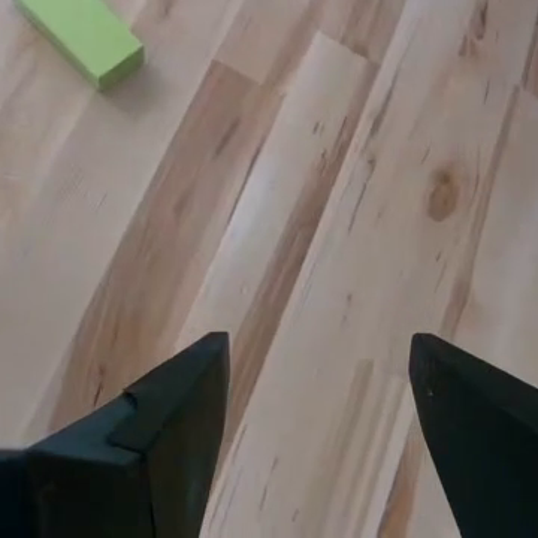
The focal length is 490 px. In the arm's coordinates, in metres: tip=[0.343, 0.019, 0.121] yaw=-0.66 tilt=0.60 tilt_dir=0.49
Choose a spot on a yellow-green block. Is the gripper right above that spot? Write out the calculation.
Yellow-green block: at (93, 38)
Spot straight below the gripper: (232, 363)
Gap right in the image ≈ -0.072 m
Gap up in the image ≈ 0.150 m
Image right, in the arm's axes = (cos(yaw), sin(yaw)) = (cos(-0.66), sin(-0.66)) = (0.790, -0.613)
Image up, in the arm's axes = (-sin(yaw), cos(yaw)) = (0.613, 0.790)
Move = gap right · image right + gap up · image up = -0.072 · (0.790, -0.613) + 0.150 · (0.613, 0.790) = (0.035, 0.163) m
New position = tip + move = (0.343, 0.019) + (0.035, 0.163) = (0.378, 0.182) m
Distance to move = √(0.035² + 0.163²) = 0.167 m
Lined up (within 0.02 m)? 0.167 ≥ 0.02, so no
